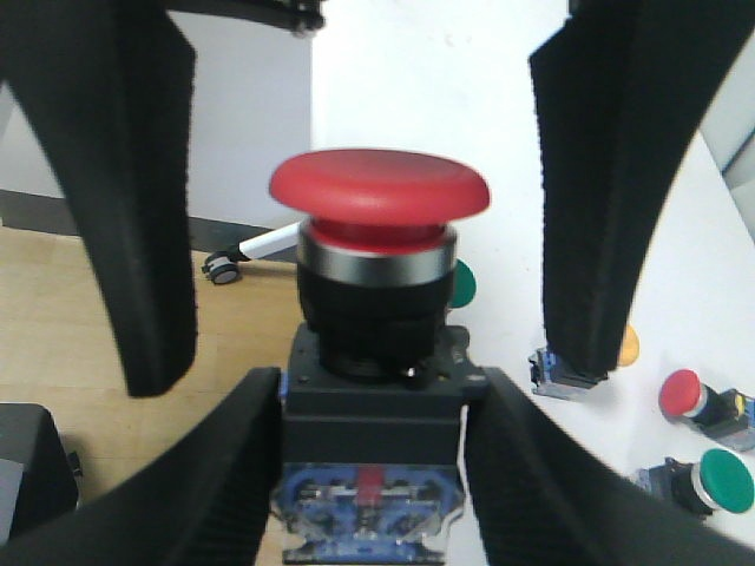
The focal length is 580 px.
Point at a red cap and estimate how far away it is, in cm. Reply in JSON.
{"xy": [682, 388], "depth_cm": 44.2}
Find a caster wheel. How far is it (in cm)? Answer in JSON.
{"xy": [218, 268], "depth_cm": 124.7}
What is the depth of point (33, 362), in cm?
107.4
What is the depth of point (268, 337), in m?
1.256
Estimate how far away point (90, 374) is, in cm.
109.7
